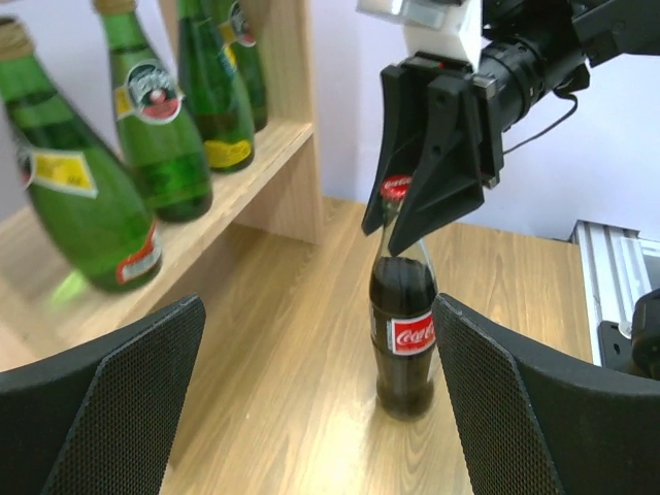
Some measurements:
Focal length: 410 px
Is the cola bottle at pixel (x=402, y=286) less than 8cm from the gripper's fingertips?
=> No
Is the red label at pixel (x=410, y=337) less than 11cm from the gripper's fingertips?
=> No
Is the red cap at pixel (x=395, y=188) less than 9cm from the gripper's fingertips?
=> No
